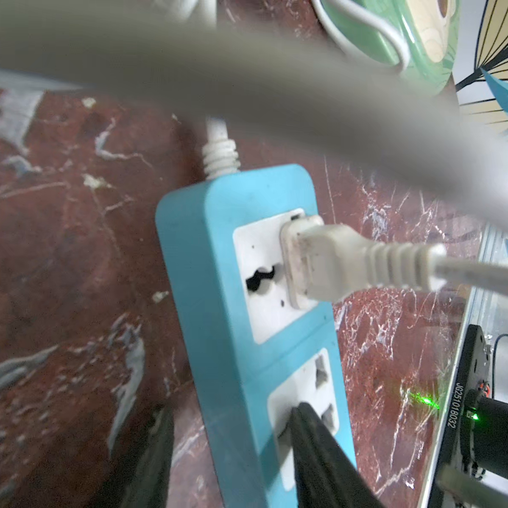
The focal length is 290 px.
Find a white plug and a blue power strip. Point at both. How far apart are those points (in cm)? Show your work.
White plug: pixel (338, 263), depth ≈ 8.3 cm
Blue power strip: pixel (238, 368), depth ≈ 8.2 cm
Difference across the image ≈ 4.0 cm
Depth difference = 8.3 − 8.2 = 0.1 cm
Distance = √(difference across the image² + depth difference²) = √(4.0² + 0.1²) = 4.0 cm
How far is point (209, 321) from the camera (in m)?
0.087
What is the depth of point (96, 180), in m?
0.087
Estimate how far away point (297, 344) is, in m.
0.097
